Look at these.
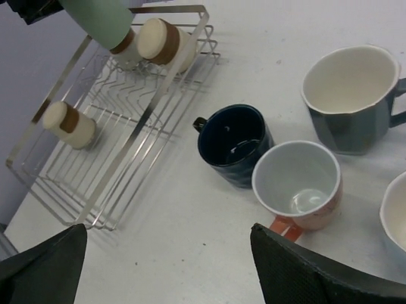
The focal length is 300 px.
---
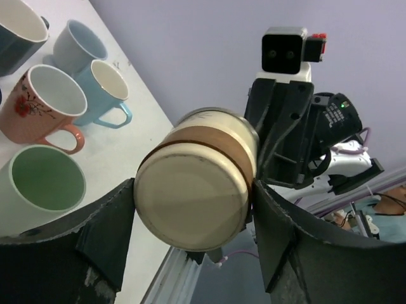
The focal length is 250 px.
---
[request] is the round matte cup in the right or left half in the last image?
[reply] left
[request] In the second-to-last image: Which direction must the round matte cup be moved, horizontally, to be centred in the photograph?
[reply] left
